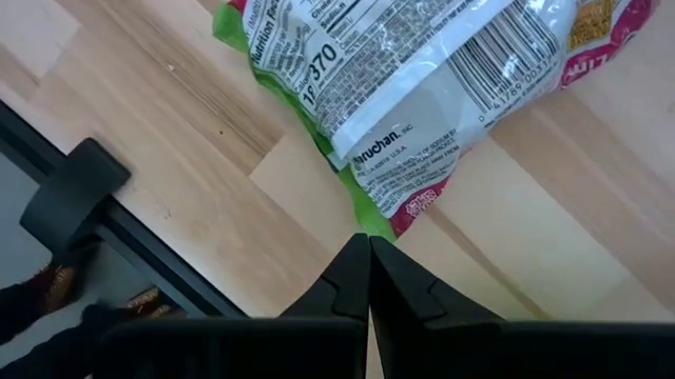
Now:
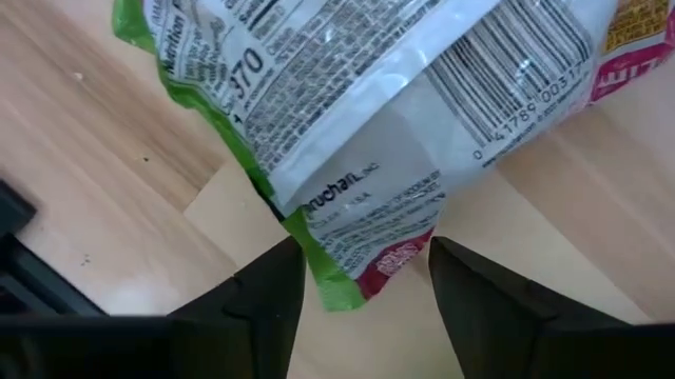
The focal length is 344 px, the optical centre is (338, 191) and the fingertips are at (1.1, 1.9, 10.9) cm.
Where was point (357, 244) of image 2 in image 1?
[393, 189]
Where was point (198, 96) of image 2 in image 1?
[274, 81]
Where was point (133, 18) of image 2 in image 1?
[226, 23]
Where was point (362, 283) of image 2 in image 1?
[394, 222]
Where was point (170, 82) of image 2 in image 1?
[255, 70]
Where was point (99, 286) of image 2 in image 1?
[178, 236]
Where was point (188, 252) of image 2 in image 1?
[252, 207]
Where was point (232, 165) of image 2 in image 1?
[290, 136]
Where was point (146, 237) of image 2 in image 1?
[218, 196]
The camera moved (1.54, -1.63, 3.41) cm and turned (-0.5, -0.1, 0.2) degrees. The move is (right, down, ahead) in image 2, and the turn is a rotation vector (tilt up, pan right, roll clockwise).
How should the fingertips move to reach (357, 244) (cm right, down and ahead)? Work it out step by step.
Same point in image 1: (393, 189)
Lens distortion: small
With the camera's turn undone = (393, 189) rotated by (0.5, 0.1, -0.2) degrees = (394, 186)
Parallax in y = 186 - 244 = -58 px
Pixels from centre = 186 - 191 = -5 px
Depth = (focal length × move down - pixels from centre × move ahead) / parallax = (344 × (-1.63) - (-5) × 3.41) / (-58) = (-560.72 - (-17.05)) / (-58) = -543.67 / (-58) = 9.4 cm
Right of the camera = (x - centre x) × depth / focal length = (357 - 338) × 9.4 / 344 = 0.5 cm
Down from the camera = (y - centre y) × depth / focal length = (244 - 191) × 9.4 / 344 = 1.4 cm
From the fingertips = (right, down, depth) - fingertips = (0.5, 1.4, 9.4) - (1.1, 1.9, 10.9) = (-0.6, -0.5, -1.5) cm
Between the fingers? yes
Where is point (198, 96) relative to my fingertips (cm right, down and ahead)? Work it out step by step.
Same point in image 1: (274, 81)
Lens distortion: small
With the camera's turn undone = (274, 81) rotated by (0.5, 0.1, -0.2) degrees = (274, 78)
Parallax in x = 274 - 198 = 76 px
Pixels from centre = 274 - 338 = -64 px
Depth = (focal length × move right - pixels from centre × move ahead) / parallax = (344 × 1.54 - (-64) × 3.41) / 76 = (529.76 - (-218.24)) / 76 = 748 / 76 = 9.8 cm
Right of the camera = (x - centre x) × depth / focal length = (198 - 338) × 9.8 / 344 = -4.0 cm
Down from the camera = (y - centre y) × depth / focal length = (96 - 191) × 9.8 / 344 = -2.7 cm
From the fingertips = (right, down, depth) - fingertips = (-4.0, -2.7, 9.8) - (1.1, 1.9, 10.9) = (-5.1, -4.6, -1.1) cm
Between the fingers? no
